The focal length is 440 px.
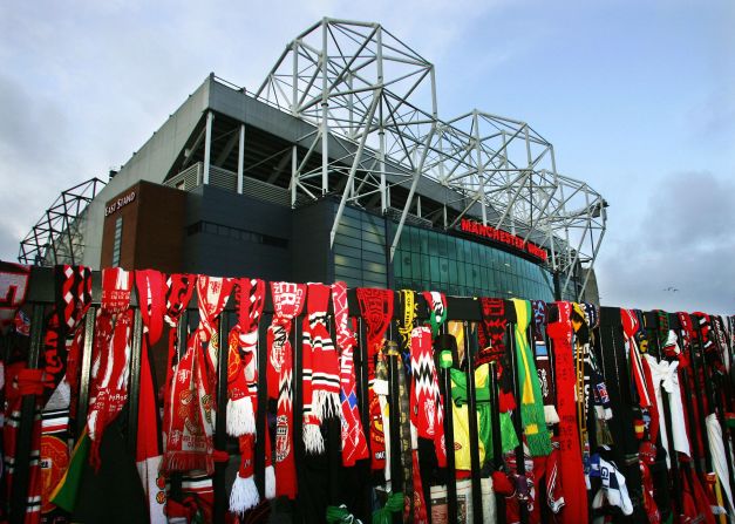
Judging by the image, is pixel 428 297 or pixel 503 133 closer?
pixel 428 297

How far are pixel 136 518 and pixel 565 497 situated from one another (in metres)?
3.25

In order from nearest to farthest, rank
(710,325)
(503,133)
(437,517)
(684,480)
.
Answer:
(437,517), (684,480), (710,325), (503,133)

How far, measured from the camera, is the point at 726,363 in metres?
5.27

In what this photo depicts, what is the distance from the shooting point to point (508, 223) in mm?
61062

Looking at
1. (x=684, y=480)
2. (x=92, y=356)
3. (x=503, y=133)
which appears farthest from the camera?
(x=503, y=133)

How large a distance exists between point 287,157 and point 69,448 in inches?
1297

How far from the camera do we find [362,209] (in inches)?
1233

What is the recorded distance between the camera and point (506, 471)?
3.54 meters

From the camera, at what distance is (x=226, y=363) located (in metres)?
2.84

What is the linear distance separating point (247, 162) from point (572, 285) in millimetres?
51433

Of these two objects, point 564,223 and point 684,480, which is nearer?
point 684,480

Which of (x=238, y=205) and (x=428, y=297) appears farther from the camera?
(x=238, y=205)

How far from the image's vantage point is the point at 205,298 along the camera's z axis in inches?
112

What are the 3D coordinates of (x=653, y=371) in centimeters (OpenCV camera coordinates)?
(294, 112, 448)

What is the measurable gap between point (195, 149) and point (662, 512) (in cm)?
3231

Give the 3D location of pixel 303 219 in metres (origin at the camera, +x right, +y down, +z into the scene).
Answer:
(-4.48, -2.93, 30.31)

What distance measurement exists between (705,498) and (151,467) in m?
5.17

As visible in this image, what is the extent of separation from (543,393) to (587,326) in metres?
0.84

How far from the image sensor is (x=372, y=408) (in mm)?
3270

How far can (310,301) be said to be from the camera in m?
3.12

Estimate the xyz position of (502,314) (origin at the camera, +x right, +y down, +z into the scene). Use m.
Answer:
(1.16, 0.46, 3.76)

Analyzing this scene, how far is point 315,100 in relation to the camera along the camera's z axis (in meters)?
29.7
